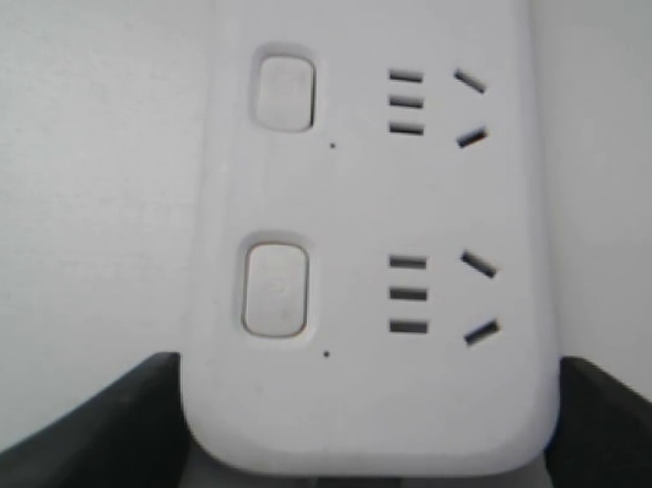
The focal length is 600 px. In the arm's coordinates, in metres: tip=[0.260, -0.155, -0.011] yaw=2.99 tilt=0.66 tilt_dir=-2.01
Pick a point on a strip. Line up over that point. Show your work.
Strip: pixel (367, 406)
Spot straight below the gripper: (373, 428)
Gap right in the image ≈ -0.008 m
Gap up in the image ≈ 0.003 m
Image right, in the arm's axes = (cos(yaw), sin(yaw)) = (cos(2.99), sin(2.99)) = (-0.989, 0.151)
Image up, in the arm's axes = (-sin(yaw), cos(yaw)) = (-0.151, -0.989)
Move = gap right × image right + gap up × image up = -0.008 × (-0.989, 0.151) + 0.003 × (-0.151, -0.989) = (0.007, -0.004) m
Target = tip + move = (0.260, -0.155) + (0.007, -0.004) = (0.267, -0.159) m
Distance to move = √(0.007² + (-0.004)²) = 0.008 m
Lined up before the move (within 0.02 m)? 0.008 < 0.02, so yes
